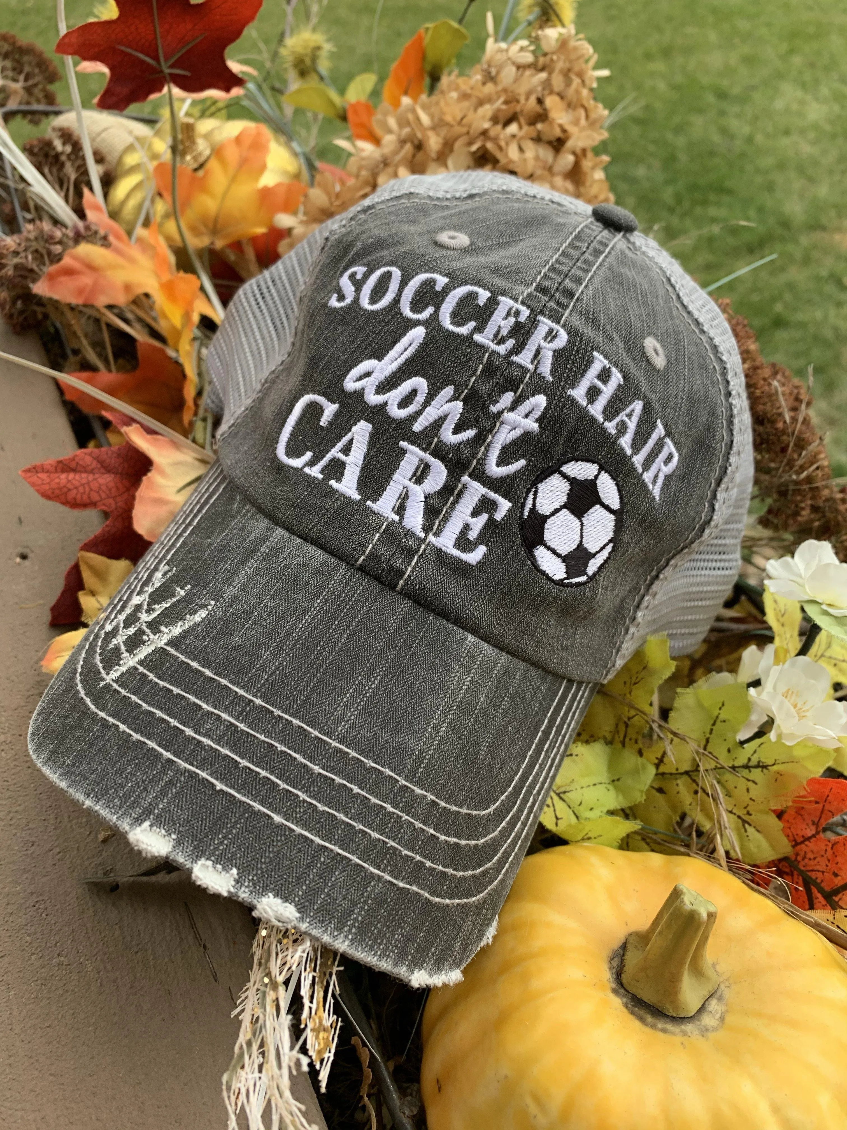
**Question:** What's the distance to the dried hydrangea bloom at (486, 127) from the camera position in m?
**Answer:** 0.527 m

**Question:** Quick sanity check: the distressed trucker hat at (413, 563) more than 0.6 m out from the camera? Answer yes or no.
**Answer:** no

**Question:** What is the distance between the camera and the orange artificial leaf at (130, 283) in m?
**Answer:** 0.499 m

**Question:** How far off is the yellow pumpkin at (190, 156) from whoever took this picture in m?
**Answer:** 0.606 m

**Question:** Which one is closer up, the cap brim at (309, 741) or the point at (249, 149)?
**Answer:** the cap brim at (309, 741)

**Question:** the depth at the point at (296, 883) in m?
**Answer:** 0.348 m

